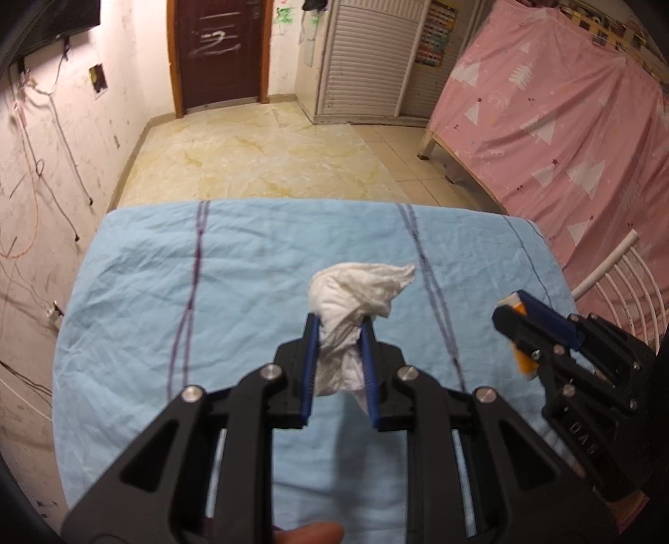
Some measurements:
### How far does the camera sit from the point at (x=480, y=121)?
1.208 m

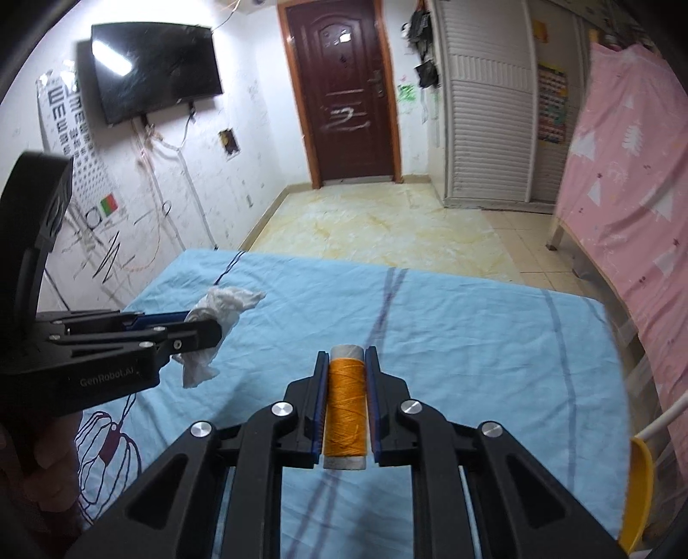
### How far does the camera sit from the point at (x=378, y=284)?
0.256 m

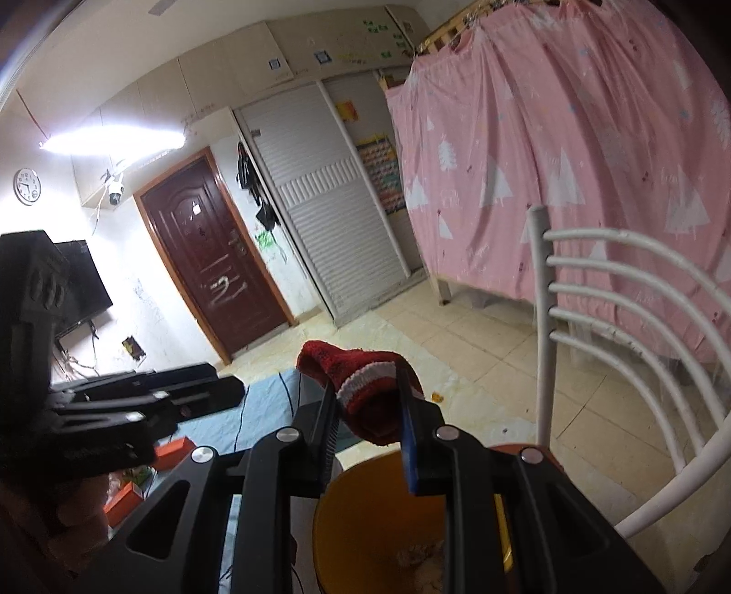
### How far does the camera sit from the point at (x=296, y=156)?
1.853 m

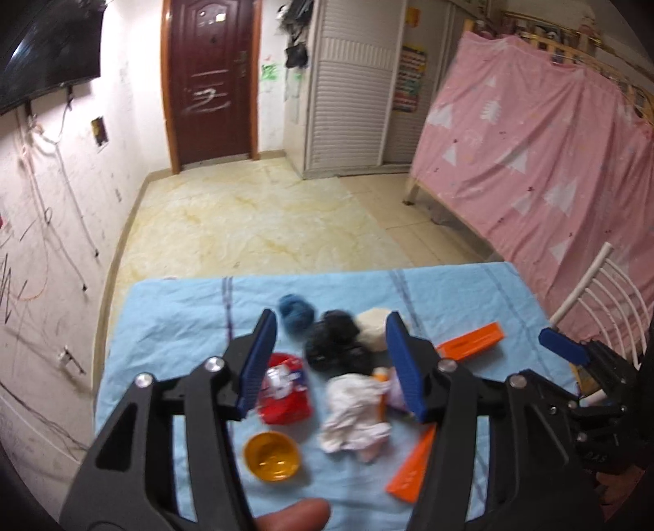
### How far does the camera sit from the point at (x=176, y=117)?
1.730 m

